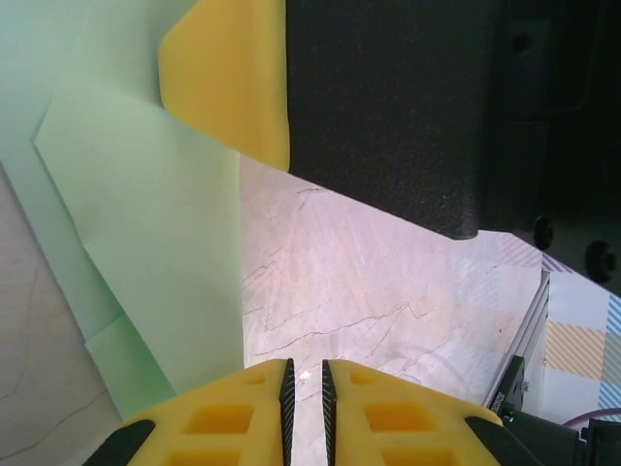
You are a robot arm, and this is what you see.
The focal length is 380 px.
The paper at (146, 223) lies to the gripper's left.
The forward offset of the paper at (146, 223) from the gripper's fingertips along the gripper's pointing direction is 1 cm.
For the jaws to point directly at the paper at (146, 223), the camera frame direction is up.
